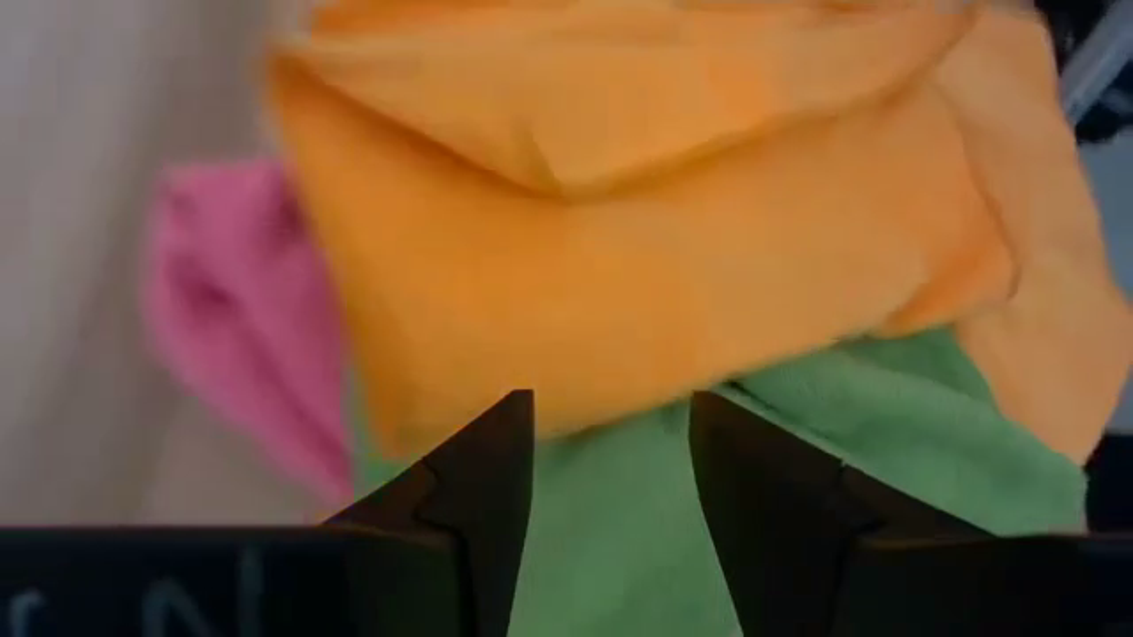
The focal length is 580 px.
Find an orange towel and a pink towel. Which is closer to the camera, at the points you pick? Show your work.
Orange towel: pixel (643, 191), depth: about 18.7 cm
Pink towel: pixel (241, 319), depth: about 14.0 cm
Depths: 14.0 < 18.7
Closer: pink towel
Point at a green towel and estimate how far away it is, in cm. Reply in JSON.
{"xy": [887, 400], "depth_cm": 21.2}
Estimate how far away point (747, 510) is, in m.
0.08
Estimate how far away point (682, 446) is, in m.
0.17
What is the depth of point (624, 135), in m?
0.18
